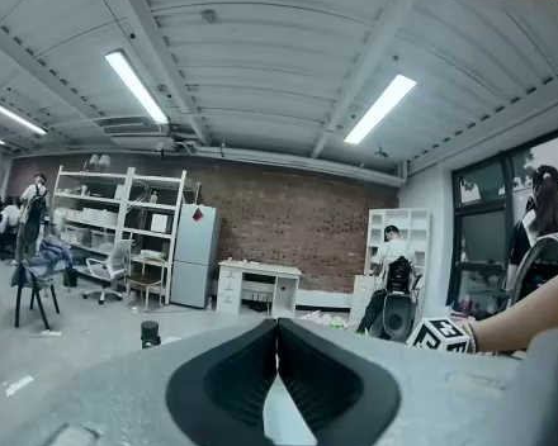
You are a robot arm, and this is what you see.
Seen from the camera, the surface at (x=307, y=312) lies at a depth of 3.16 m.
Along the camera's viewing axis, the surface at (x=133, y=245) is 2.74 m out.
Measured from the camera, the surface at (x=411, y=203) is 3.22 m away.
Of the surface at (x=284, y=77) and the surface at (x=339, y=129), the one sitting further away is the surface at (x=339, y=129).
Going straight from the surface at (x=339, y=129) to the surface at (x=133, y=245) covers 3.78 m.
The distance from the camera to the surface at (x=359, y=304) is 2.87 m.
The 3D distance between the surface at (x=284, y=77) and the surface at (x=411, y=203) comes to 3.06 m.
